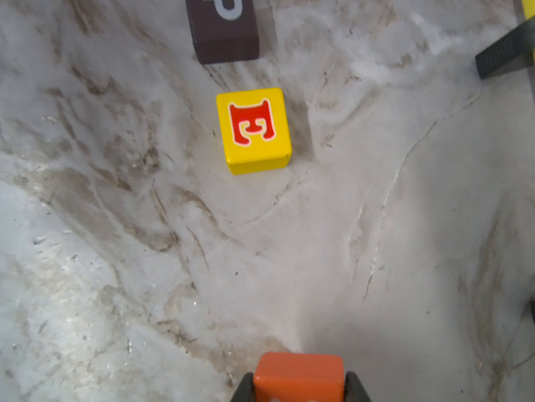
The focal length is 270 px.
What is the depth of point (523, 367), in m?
0.15
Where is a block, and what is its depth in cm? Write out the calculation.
Position in the image: (251, 111)
Edges: (221, 135), (287, 125)
Size in pixels = √((287 - 221)² + (135 - 125)²) = 67 px
Actual size ≈ 2.8 cm
Depth = focal length × actual size / size in pixels = 270 × 2.8 / 67 = 11.3 cm
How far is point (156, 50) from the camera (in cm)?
12.7
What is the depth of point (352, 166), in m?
0.14
